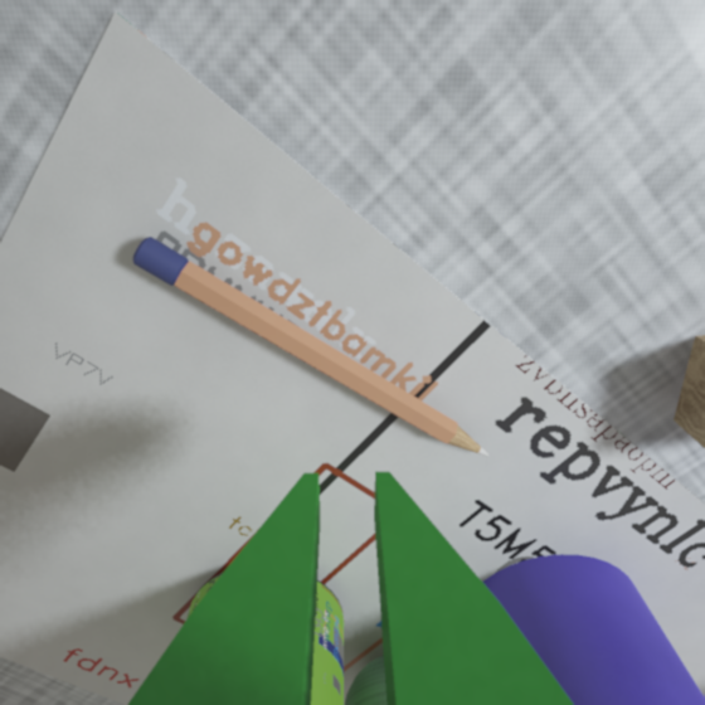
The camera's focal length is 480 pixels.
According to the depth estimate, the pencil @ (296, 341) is 161 mm from the camera.
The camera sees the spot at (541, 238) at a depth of 158 mm.
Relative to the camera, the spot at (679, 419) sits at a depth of 187 mm.
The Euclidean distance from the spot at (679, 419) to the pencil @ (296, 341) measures 152 mm.
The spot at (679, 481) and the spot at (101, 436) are 241 mm apart.
